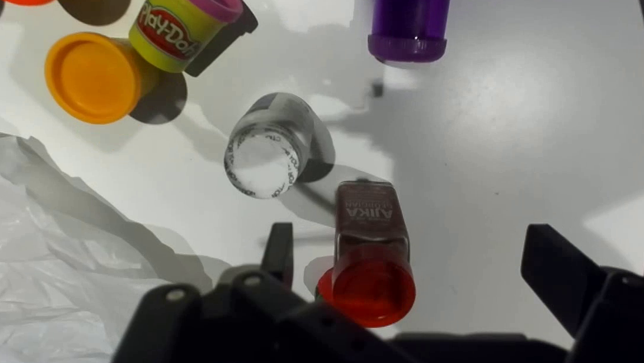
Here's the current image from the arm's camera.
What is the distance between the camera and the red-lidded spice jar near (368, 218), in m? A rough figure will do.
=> About 0.26m.
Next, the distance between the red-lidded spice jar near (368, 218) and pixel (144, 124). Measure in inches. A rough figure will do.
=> My estimate is 7in.
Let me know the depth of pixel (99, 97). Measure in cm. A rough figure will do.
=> 25cm.
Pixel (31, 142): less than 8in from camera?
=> no
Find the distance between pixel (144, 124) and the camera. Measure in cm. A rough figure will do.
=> Close to 31cm.
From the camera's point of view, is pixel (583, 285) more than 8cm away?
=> yes
